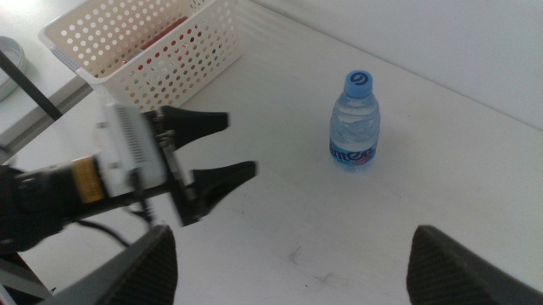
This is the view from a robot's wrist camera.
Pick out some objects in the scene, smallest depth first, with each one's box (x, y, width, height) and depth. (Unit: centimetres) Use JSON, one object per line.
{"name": "clear plastic water bottle", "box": [329, 70, 51, 101], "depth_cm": 46.4}
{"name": "white plastic basket", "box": [39, 0, 202, 112], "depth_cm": 53.8}

